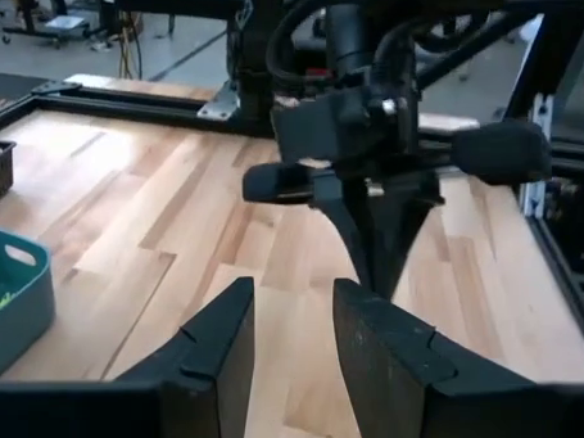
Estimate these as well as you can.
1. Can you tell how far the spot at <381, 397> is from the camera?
It's about 76 millimeters away.
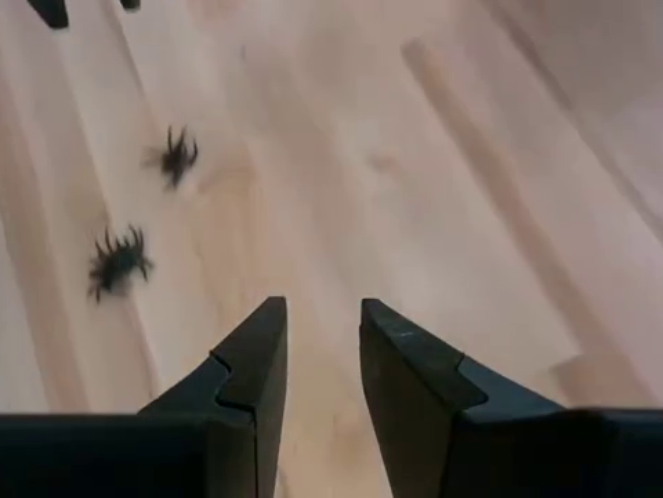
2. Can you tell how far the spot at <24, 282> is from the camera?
It's about 249 millimeters away.
